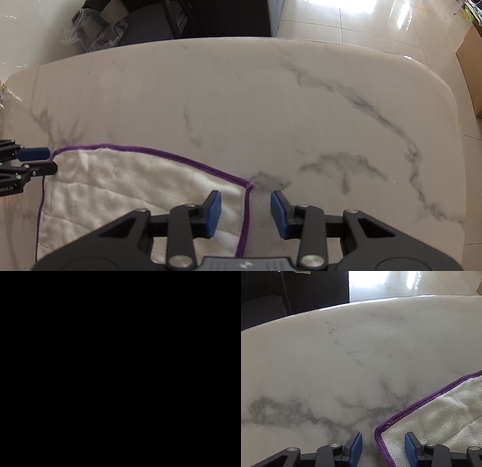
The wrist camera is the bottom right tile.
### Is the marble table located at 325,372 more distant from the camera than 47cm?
No

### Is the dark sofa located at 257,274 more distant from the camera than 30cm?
Yes

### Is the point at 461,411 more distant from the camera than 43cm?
No

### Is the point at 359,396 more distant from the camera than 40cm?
No

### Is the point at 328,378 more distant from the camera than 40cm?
No

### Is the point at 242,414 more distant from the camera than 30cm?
No

